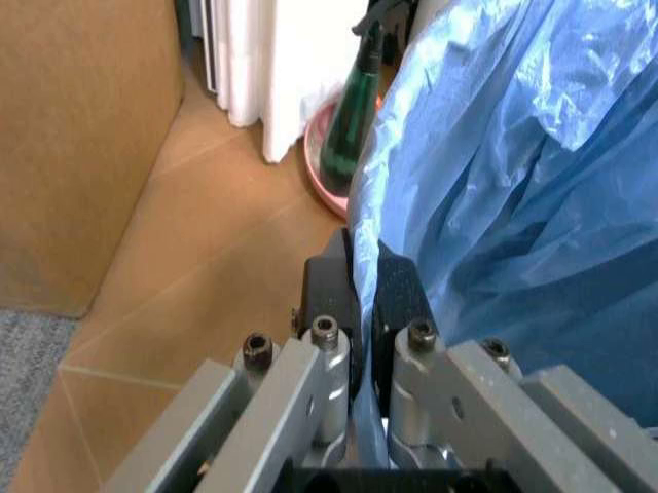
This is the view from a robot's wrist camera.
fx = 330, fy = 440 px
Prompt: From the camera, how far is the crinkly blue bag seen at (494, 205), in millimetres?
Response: It's roughly 210 mm from the lens.

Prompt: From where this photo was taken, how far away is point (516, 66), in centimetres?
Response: Estimated at 17.0 cm.

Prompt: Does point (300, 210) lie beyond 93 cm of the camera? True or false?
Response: False

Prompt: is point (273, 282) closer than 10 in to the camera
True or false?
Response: False

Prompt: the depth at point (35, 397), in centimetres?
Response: Estimated at 36.2 cm.

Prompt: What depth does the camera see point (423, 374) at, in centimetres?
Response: Approximately 8.5 cm.

